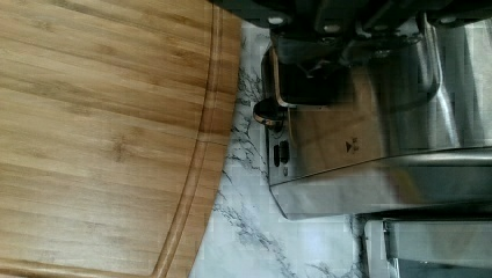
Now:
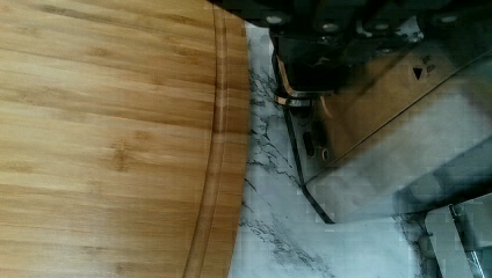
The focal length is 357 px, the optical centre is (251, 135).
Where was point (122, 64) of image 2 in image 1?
[125, 62]
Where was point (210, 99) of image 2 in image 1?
[200, 100]
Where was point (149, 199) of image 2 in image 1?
[139, 187]
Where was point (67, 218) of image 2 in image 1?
[73, 198]
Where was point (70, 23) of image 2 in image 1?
[80, 19]
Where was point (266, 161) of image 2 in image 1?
[243, 157]
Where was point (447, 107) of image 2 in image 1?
[363, 178]
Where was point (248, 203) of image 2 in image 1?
[223, 192]
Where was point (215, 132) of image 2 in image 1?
[201, 131]
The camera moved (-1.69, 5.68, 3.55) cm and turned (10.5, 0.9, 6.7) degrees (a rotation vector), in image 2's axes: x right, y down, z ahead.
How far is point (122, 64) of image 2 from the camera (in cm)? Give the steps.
In image 1: (125, 62)
Lens distortion: small
Corrected for the turn = (125, 62) rotated by (-10.5, -0.9, -6.7) degrees = (117, 143)
Disparity in y = 143 - 64 = 79 px
Pixels from centre = 143 - 135 = 8 px
Depth = (focal length × move down - pixels from centre × move ahead) / disparity = (357 × 5.68 - 8 × 3.55) / 79 = (2027.76 - 28.4) / 79 = 1999.36 / 79 = 25.3 cm
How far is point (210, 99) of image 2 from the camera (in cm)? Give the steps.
In image 1: (200, 100)
Lens distortion: small
Corrected for the turn = (200, 100) rotated by (-10.5, -0.9, -6.7) degrees = (194, 172)
Disparity in y = 172 - 99 = 73 px
Pixels from centre = 172 - 135 = 37 px
Depth = (focal length × move down - pixels from centre × move ahead) / disparity = (357 × 5.68 - 37 × 3.55) / 73 = (2027.76 - 131.35) / 73 = 1896.41 / 73 = 26.0 cm
